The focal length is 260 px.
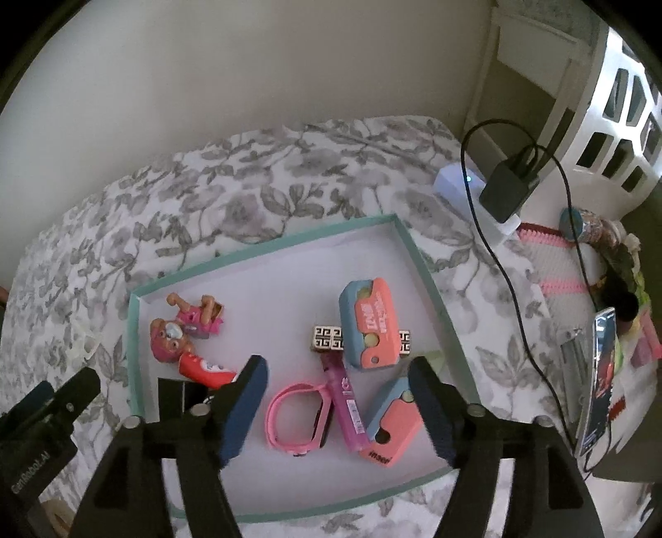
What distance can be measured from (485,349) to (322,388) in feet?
0.510

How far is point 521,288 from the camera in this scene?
0.763 ft

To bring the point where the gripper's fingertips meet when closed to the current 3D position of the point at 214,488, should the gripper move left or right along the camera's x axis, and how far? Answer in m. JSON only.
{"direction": "left", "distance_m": 0.030}

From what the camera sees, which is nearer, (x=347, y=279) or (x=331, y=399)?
(x=331, y=399)

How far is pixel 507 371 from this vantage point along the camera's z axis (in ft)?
0.647

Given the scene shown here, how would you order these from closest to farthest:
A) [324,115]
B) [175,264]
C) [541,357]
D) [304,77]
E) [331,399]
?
[331,399] < [541,357] < [175,264] < [304,77] < [324,115]

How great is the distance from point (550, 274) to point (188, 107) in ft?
2.088

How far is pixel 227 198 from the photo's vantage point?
0.288 metres

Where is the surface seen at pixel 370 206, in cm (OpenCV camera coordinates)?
(4.0, -9.6, 27.5)

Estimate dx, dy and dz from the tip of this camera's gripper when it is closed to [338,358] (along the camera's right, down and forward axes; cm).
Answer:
(0.1, 1.6, 6.7)

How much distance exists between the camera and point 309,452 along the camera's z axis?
175 millimetres

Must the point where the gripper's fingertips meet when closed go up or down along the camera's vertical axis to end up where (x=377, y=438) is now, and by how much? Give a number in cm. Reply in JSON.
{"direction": "down", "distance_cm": 7.0}

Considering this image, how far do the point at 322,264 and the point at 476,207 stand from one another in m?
0.185

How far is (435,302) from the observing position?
20.6 cm

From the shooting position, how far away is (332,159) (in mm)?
314

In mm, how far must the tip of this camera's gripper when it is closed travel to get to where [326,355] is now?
65

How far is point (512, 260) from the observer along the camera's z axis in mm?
247

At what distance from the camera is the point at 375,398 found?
190 mm

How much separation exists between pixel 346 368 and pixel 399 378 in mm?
44

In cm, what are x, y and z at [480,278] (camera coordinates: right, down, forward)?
(15.3, -1.4, 23.8)

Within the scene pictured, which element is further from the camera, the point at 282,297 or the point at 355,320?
the point at 282,297

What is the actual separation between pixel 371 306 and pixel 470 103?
507 mm

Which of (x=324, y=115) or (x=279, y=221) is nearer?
(x=279, y=221)

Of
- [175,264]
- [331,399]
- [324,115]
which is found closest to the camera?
[331,399]

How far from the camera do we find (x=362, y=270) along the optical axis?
240 millimetres

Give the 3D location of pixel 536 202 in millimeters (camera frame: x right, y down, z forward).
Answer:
(273, -122, 252)

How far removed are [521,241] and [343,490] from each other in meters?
0.342
